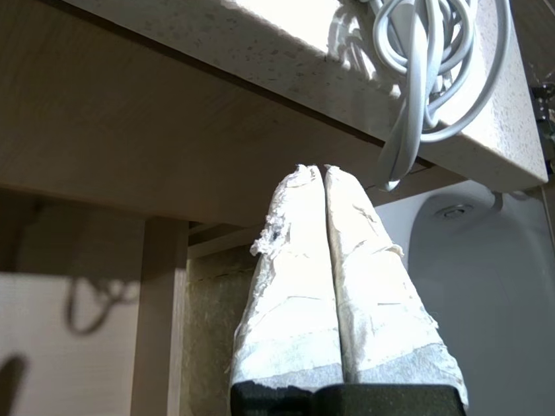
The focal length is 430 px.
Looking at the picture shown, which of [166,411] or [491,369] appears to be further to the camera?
[491,369]

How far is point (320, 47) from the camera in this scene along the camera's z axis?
0.572 feet

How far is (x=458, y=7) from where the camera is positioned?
16.8cm

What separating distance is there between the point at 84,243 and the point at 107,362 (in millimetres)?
196

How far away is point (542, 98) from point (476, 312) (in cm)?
43.1

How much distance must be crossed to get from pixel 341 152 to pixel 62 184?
0.851 feet

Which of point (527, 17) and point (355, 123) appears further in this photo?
point (527, 17)

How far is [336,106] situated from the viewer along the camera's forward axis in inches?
8.58

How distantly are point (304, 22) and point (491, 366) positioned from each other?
89.4 centimetres

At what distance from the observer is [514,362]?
879 mm

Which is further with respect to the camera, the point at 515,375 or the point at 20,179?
the point at 515,375

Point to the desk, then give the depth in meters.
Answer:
[269, 6], 0.160 meters

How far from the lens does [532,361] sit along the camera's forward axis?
0.905 meters

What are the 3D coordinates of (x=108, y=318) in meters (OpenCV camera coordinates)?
(-0.276, 0.182, 0.705)

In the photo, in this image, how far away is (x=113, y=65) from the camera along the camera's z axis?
20.7 centimetres

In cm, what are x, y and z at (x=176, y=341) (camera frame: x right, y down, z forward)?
(-15.6, 20.8, 66.6)

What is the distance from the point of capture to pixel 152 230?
76.8 cm

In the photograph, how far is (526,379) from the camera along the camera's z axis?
883mm
